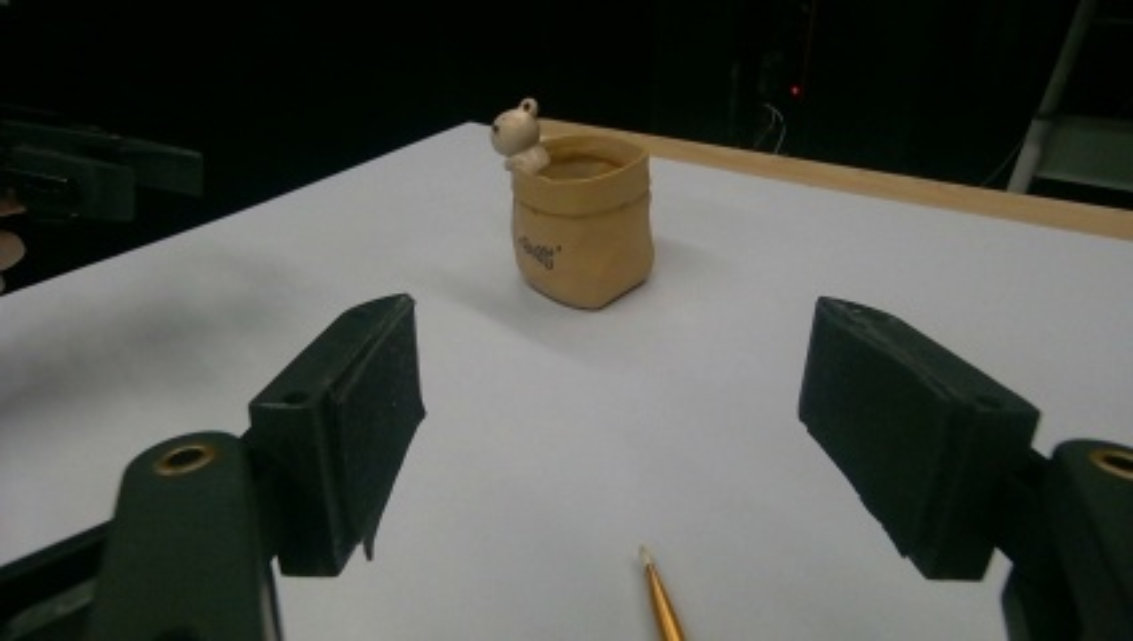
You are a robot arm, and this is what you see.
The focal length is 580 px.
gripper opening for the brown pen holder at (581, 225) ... 7.3 cm.
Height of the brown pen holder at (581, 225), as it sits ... 7.5 cm.
